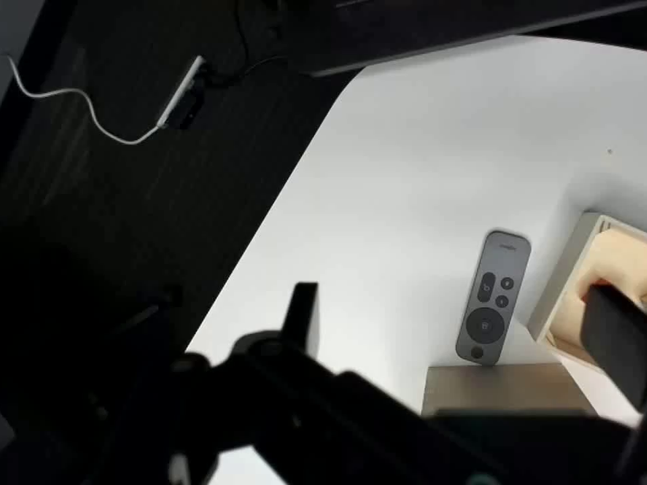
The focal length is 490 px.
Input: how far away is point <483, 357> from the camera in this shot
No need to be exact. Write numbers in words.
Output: Fifty-one centimetres.
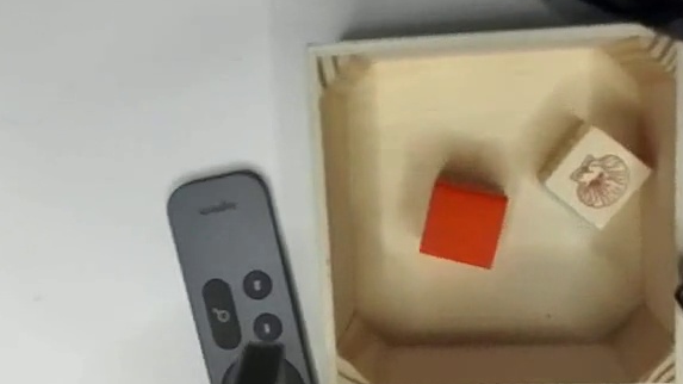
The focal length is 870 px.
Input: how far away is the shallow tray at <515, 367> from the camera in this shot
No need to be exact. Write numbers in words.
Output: Thirty-four centimetres.
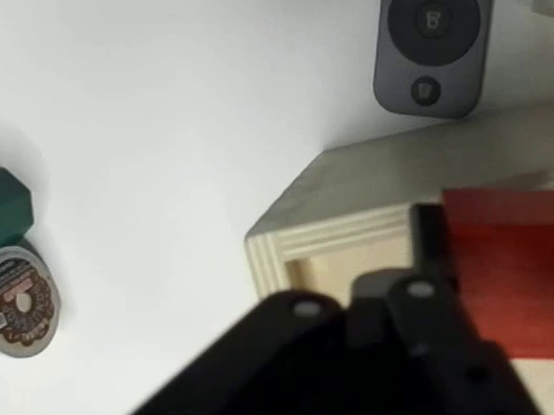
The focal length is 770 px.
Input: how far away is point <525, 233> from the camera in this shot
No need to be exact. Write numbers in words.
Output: Fourteen centimetres.
